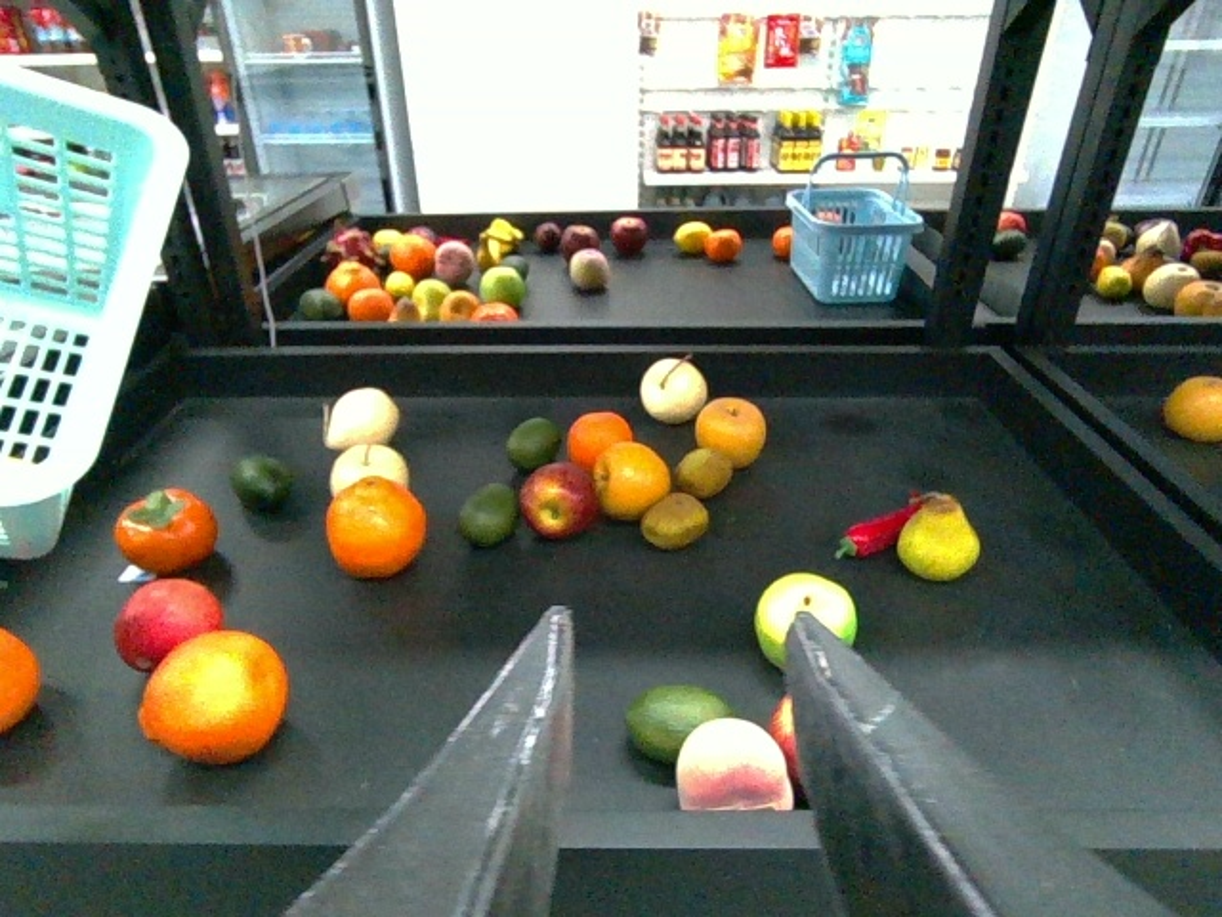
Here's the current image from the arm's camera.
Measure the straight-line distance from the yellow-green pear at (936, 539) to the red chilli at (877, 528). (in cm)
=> ~7 cm
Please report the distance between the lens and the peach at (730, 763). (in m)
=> ~0.50 m
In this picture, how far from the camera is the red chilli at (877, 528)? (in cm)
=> ~79 cm
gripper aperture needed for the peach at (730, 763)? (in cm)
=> ~7 cm
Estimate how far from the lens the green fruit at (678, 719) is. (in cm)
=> ~56 cm
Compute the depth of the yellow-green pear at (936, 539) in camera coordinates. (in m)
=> ~0.74 m
